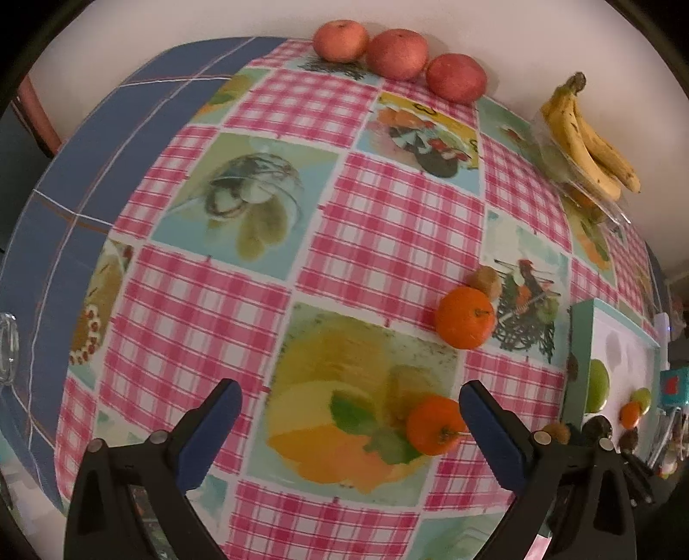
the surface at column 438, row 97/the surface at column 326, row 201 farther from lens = surface at column 438, row 97
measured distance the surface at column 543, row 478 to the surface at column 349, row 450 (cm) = 12
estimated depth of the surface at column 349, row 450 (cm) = 14
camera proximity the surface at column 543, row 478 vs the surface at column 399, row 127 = surface at column 543, row 478
